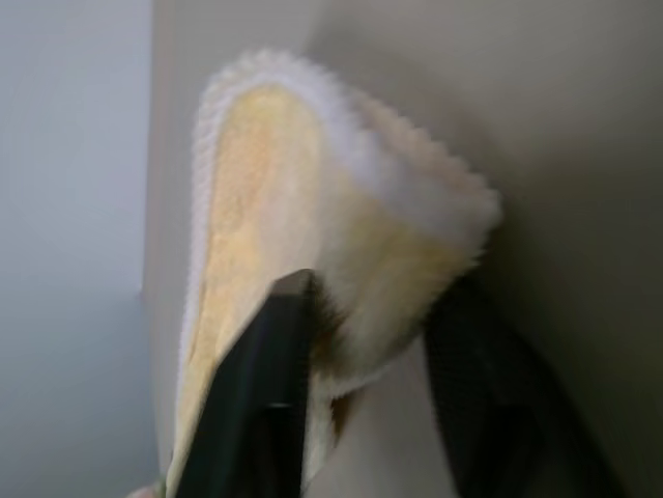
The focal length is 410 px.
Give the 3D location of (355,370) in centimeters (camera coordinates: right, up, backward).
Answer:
(0.6, -2.4, -8.1)

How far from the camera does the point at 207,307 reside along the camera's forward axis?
182 mm

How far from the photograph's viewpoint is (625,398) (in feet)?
0.21

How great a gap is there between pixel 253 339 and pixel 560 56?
0.07m

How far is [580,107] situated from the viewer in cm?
6.2

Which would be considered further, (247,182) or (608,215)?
(247,182)

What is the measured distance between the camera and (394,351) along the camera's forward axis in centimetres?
7.6

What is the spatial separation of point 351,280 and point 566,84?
4.7cm

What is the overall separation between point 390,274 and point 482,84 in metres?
0.04

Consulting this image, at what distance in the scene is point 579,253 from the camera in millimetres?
66

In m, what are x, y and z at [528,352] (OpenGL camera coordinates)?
(0.031, -0.016, -0.063)

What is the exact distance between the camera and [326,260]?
0.08 metres

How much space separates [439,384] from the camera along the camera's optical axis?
0.232ft

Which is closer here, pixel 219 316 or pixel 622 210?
pixel 622 210

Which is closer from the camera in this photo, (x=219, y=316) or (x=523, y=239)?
(x=523, y=239)

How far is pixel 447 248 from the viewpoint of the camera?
2.64 inches

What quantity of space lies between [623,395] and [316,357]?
52mm

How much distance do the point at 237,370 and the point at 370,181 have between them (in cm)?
3.9

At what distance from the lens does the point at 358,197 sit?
0.07 meters

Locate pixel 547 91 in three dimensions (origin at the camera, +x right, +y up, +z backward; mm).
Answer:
(36, 25, -66)
